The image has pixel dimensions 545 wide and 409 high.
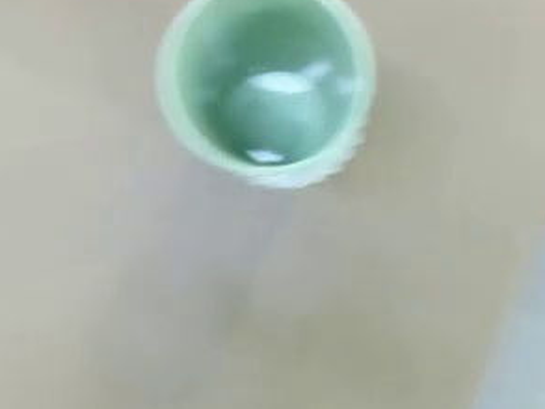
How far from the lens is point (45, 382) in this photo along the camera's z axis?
0.45m

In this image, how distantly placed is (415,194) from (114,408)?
25.4 cm

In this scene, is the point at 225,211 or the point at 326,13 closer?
the point at 326,13

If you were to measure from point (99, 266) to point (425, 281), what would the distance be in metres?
0.22

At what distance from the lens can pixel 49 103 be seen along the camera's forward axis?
1.473 ft

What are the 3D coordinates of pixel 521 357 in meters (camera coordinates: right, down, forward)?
(0.489, 0.291, 1.236)

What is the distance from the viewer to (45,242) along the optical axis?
451 mm

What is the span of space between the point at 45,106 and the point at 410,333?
0.29m

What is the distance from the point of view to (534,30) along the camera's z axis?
434mm

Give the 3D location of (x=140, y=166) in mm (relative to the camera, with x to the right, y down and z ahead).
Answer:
(-88, -27, 447)

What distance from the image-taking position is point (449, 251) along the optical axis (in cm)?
43.7

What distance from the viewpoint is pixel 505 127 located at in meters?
0.44

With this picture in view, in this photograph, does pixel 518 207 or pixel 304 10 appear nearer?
pixel 304 10

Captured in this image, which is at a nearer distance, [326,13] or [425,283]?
[326,13]

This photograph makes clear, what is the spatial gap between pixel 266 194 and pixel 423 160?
105mm

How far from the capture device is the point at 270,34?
1.211 ft

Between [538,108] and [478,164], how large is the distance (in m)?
0.06

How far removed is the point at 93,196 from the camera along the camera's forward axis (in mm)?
449

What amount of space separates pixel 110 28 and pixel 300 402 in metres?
0.29

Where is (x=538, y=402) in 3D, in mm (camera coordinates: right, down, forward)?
(533, 384, 1235)

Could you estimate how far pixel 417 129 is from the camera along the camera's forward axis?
438mm
